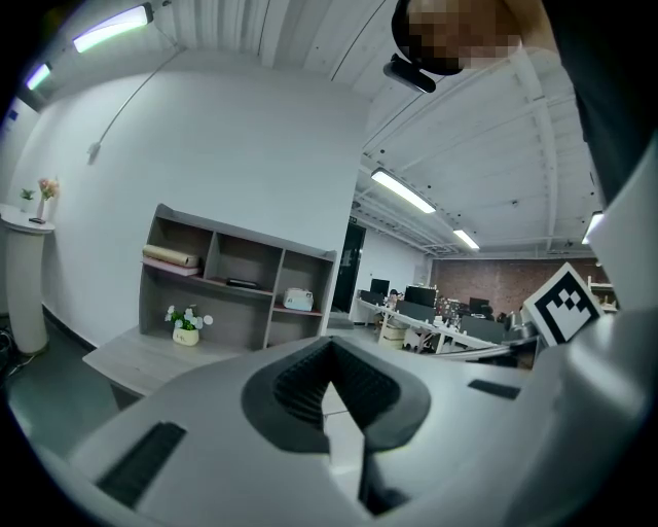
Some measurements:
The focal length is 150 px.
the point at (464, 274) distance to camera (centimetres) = 397
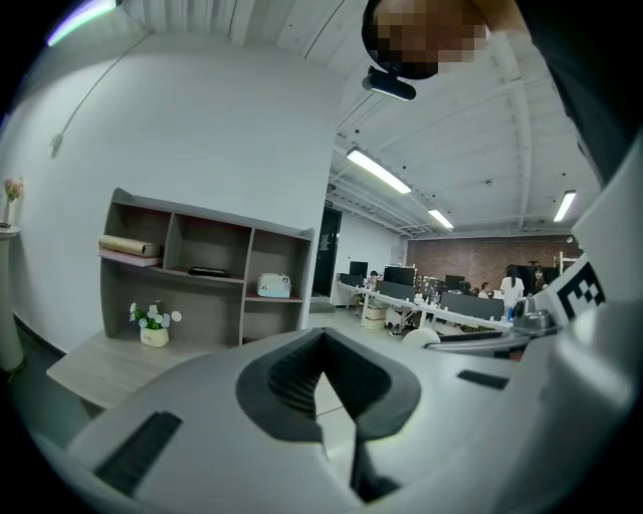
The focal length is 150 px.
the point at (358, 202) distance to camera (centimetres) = 362
